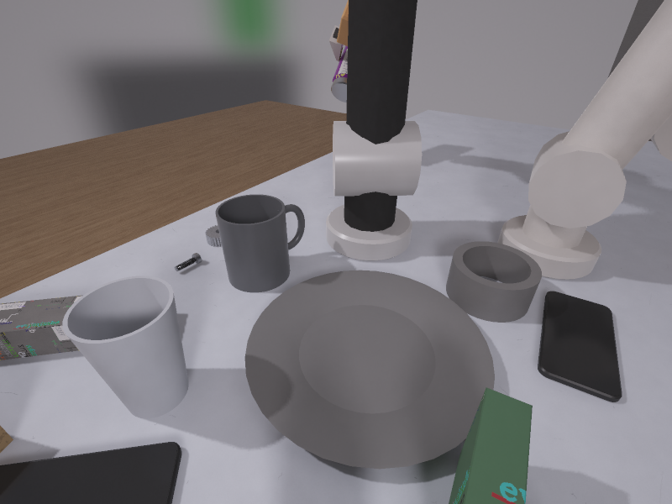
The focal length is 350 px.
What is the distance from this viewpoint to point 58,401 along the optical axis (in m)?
0.32

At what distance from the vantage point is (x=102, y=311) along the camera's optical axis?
29.0 cm

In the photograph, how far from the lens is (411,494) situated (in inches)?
10.19

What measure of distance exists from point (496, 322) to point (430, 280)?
96mm

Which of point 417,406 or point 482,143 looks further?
point 482,143

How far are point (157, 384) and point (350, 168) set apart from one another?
1.009 ft

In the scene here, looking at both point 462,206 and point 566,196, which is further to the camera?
point 462,206

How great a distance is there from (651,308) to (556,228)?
0.460 feet

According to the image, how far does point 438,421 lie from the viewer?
0.29 metres

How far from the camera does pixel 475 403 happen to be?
0.993 feet

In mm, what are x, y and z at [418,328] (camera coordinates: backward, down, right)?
(-391, 85, 91)

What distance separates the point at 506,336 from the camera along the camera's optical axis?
1.272 ft

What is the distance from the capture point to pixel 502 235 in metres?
0.51

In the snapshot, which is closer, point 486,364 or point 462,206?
point 486,364

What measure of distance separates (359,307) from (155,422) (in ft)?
0.76

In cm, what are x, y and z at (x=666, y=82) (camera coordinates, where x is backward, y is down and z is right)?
(-34.7, -16.6, 32.4)

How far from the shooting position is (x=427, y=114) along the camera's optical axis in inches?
49.71
